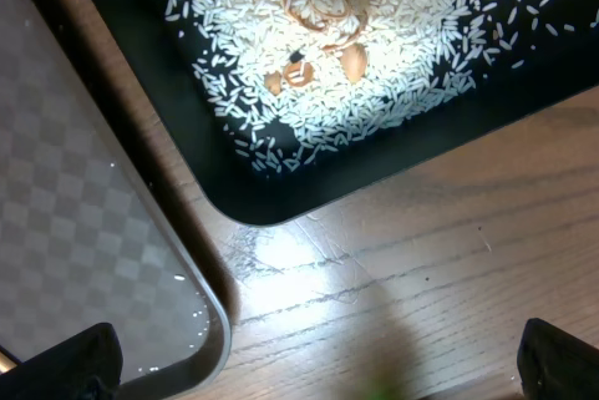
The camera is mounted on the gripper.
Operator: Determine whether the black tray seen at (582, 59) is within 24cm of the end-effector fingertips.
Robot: yes
